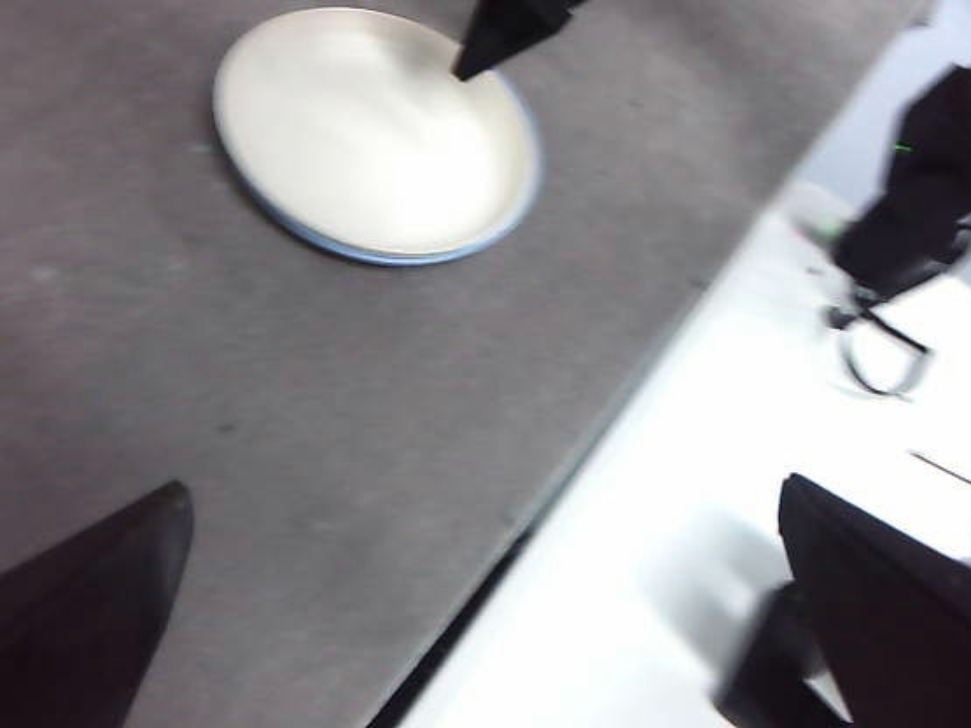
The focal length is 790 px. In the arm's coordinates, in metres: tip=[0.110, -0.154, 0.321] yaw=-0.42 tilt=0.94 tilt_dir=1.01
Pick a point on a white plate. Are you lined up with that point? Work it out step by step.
White plate: pixel (375, 133)
Where the gripper would land if lowered straight down: (376, 714)
Gap right in the image: about -0.027 m
Gap up in the image: about 0.348 m
Image right, in the arm's axes = (cos(yaw), sin(yaw)) = (cos(-0.42), sin(-0.42)) = (0.913, -0.408)
Image up, in the arm's axes = (-sin(yaw), cos(yaw)) = (0.408, 0.913)
Move = gap right * image right + gap up * image up = -0.027 * (0.913, -0.408) + 0.348 * (0.408, 0.913) = (0.117, 0.329) m
New position = tip + move = (0.110, -0.154) + (0.117, 0.329) = (0.227, 0.175) m
Length of the move = sqrt(0.117^2 + 0.329^2) = 0.349 m
Lined up (within 0.02 m)? 0.349 >= 0.02, so no
